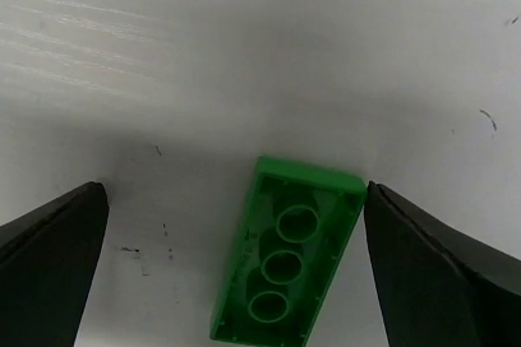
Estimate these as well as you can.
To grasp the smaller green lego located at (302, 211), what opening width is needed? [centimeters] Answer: 3.1 cm
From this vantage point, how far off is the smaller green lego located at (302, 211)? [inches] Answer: 5.7 in
